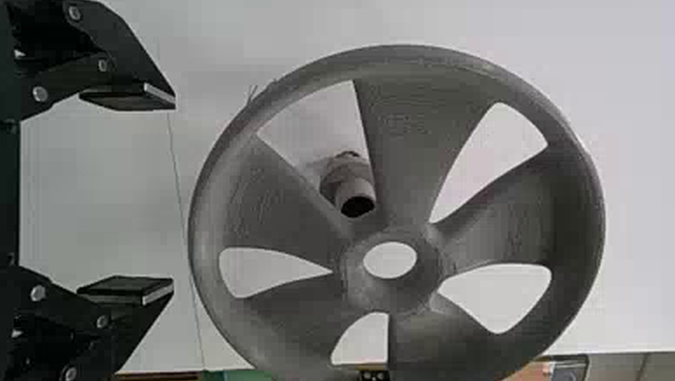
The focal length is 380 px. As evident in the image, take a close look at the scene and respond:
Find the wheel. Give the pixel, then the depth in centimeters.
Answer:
[418,112], 22.9 centimeters

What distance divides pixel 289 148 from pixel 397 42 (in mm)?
162

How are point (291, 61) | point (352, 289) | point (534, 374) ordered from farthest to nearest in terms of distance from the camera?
1. point (534, 374)
2. point (291, 61)
3. point (352, 289)

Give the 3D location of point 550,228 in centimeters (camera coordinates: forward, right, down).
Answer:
(27.0, 15.3, 2.8)

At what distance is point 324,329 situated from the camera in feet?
1.015

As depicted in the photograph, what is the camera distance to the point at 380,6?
38.1 cm

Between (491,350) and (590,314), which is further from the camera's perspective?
(590,314)

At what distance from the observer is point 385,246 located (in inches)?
18.74

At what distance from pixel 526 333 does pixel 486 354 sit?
1.45 inches

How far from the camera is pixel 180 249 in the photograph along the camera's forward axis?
46.0cm

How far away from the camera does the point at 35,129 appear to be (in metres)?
0.401

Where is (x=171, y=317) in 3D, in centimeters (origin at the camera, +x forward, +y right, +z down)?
(49.3, -22.1, 16.9)

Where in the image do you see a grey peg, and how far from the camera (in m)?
(348, 187), 0.328 m

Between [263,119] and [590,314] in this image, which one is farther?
[590,314]

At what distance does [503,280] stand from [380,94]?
0.389 metres

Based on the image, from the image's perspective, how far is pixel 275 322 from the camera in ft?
1.018

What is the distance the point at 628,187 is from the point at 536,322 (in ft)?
0.967

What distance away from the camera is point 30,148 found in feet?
1.335

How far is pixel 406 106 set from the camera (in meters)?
0.228
